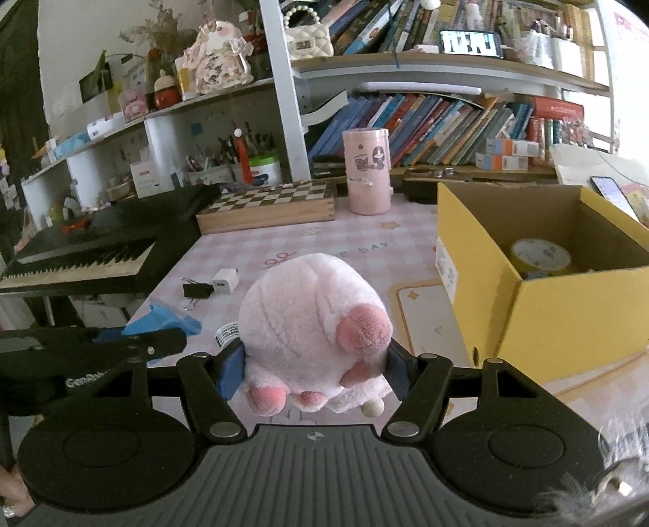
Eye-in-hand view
(1) depth from camera for the surface at (338,42)
Solution: ~56.6 centimeters.
(2) Quick one: the surface at (145,329) nearer the lens than the surface at (88,267)?
Solution: Yes.
(3) Would you say the surface at (417,408) sits under 10 centimeters away from the camera?
Solution: Yes.
(4) Which has the lower depth value, the surface at (558,247) or the surface at (474,235)?
Solution: The surface at (474,235).
(5) depth from camera for the surface at (71,165)
Solution: ~76.1 centimeters.
(6) What's the distance between the surface at (474,235) and the surface at (145,329)?
Solution: ~26.8 centimeters.
(7) The surface at (88,267) to the surface at (417,408), how far?
Solution: ~74.6 centimeters.
